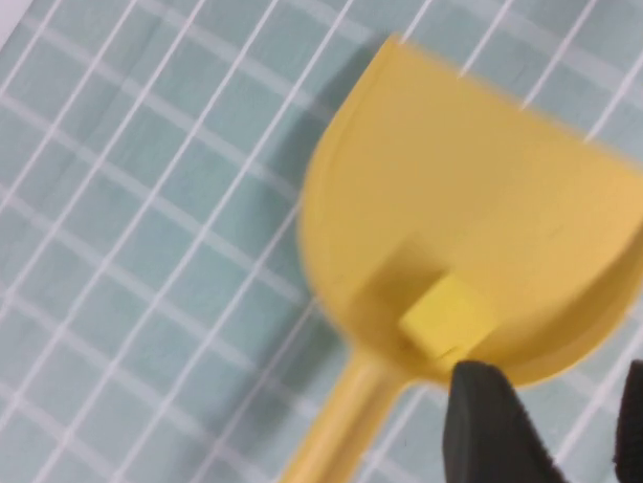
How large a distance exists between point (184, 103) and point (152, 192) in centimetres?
5.8

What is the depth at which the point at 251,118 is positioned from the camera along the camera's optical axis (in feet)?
1.274

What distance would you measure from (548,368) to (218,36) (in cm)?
27.3

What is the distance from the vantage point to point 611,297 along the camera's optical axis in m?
0.346

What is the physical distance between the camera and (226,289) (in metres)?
0.378

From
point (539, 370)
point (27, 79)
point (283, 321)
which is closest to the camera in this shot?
point (539, 370)

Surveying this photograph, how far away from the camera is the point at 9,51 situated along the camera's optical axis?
412 millimetres

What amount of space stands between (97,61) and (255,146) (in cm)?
11.6

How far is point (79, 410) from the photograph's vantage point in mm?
380

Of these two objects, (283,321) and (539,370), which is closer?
(539,370)

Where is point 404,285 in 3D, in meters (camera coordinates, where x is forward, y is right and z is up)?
(0.365, 0.048, -0.025)

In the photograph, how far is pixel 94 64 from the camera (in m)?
0.405

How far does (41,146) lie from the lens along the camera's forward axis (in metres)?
0.404

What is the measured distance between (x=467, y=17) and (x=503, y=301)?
6.52 inches

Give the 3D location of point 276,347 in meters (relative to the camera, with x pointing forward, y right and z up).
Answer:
(0.370, -0.026, -0.062)

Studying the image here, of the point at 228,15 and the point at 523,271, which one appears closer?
the point at 523,271

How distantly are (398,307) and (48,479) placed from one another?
0.231 metres

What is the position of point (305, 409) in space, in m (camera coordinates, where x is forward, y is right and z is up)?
(0.363, -0.009, -0.096)

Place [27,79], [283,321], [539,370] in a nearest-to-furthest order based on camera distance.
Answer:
[539,370] < [283,321] < [27,79]

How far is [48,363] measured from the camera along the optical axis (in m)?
0.386

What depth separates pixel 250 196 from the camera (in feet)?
1.257

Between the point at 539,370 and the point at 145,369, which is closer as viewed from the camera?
the point at 539,370

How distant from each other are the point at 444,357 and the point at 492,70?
0.167m
